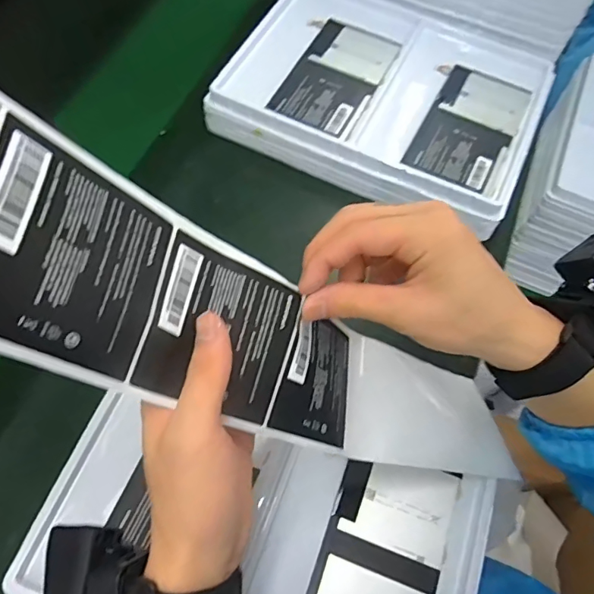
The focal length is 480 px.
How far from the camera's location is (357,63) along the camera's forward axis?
0.57 m

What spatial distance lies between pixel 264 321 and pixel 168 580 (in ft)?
0.44

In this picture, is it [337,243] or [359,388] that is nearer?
[337,243]

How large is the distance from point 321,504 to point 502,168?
0.38 m

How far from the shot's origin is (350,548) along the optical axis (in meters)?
0.35

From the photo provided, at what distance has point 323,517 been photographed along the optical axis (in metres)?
0.37

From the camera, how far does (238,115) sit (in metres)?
0.53

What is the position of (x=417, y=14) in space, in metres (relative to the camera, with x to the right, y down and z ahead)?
(0.141, -0.327, 0.616)

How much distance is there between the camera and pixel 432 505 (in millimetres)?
374

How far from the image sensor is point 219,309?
0.827 ft

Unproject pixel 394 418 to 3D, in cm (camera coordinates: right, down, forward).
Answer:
(7.5, 9.4, 36.4)

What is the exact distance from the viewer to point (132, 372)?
0.703 feet

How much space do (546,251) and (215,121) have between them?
0.47 m

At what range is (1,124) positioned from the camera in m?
0.18

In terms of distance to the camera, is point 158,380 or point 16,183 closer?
point 16,183

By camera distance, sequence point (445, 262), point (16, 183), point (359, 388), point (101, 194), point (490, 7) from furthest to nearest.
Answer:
point (490, 7), point (359, 388), point (445, 262), point (101, 194), point (16, 183)

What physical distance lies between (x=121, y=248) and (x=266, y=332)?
0.09 metres

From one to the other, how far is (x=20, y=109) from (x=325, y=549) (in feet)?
1.10

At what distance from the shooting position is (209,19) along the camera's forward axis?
2.182 feet

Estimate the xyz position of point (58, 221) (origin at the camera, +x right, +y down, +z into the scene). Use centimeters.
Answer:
(-9.2, -2.8, 19.0)

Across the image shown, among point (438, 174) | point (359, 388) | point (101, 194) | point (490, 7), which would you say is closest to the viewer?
point (101, 194)

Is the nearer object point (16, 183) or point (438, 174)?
point (16, 183)

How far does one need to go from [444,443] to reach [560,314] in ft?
0.46
